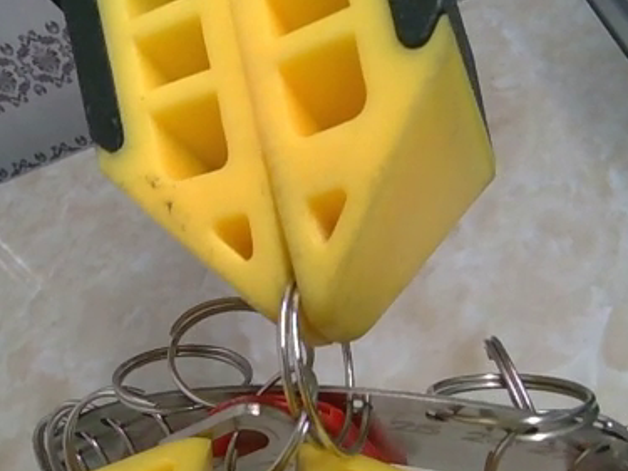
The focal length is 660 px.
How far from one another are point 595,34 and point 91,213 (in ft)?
1.432

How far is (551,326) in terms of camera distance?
36.1 cm

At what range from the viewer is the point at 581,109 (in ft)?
1.476

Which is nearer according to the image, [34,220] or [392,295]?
[392,295]

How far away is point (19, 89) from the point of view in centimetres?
70.1

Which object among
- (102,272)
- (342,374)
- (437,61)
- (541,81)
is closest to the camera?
(437,61)

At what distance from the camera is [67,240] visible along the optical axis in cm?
57.9

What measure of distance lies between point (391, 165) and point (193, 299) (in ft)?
1.342

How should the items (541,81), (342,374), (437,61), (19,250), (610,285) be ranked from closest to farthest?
(437,61) < (610,285) < (342,374) < (541,81) < (19,250)

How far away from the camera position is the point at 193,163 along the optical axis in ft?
0.306

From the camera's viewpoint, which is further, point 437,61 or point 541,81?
point 541,81

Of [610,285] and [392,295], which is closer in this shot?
[392,295]

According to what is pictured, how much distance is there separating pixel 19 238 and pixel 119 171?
0.584 m

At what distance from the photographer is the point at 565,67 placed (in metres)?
0.480

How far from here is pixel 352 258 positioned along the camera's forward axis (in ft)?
0.260

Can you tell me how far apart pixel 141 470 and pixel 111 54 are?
5.6cm

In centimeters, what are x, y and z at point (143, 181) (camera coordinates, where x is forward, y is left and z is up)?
(8.7, 2.3, 0.7)

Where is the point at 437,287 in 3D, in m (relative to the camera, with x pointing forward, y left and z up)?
(0.402, -0.073, -0.031)

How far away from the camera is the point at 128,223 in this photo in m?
0.558

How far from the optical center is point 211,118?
0.088 meters

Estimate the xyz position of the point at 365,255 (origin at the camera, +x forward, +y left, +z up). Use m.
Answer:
(0.081, -0.006, -0.002)

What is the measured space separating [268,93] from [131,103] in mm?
20

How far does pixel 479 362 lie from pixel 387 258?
296mm
